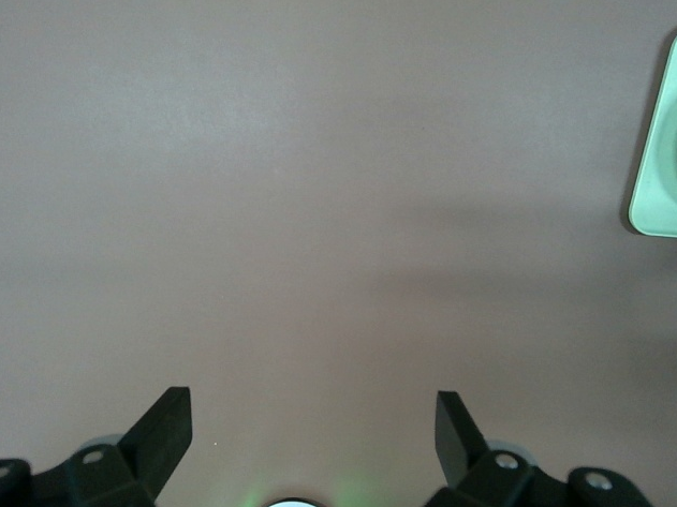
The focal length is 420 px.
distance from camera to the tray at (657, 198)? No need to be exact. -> 55 centimetres
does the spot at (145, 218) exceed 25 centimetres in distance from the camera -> Yes
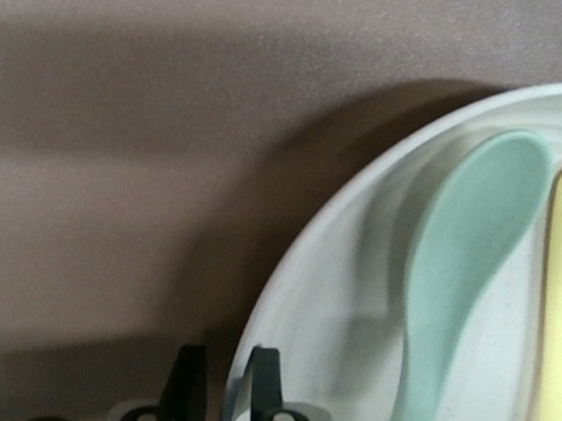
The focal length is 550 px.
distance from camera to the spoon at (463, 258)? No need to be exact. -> 17 centimetres
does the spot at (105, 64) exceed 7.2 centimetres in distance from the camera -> Yes
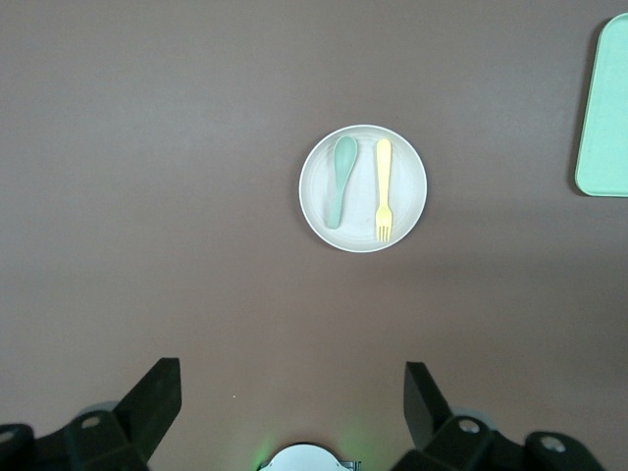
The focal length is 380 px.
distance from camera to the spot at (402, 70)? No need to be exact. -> 58 centimetres
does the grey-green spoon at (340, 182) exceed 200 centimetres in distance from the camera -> No
